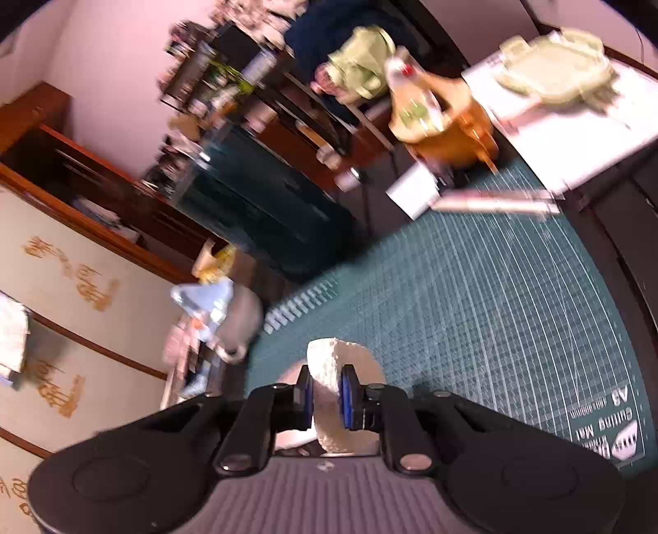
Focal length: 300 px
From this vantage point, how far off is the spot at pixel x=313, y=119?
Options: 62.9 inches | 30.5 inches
62.9 inches
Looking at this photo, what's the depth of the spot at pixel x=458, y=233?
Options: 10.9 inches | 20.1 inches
10.9 inches
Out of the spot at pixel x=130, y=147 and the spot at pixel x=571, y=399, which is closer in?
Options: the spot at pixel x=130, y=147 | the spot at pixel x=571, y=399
the spot at pixel x=571, y=399
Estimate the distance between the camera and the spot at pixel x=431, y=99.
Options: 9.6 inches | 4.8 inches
9.6 inches
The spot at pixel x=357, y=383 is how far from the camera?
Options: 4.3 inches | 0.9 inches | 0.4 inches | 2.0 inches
4.3 inches
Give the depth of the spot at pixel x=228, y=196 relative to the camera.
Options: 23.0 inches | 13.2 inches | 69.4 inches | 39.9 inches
13.2 inches
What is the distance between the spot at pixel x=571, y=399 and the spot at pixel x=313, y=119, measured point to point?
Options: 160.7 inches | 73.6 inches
73.6 inches
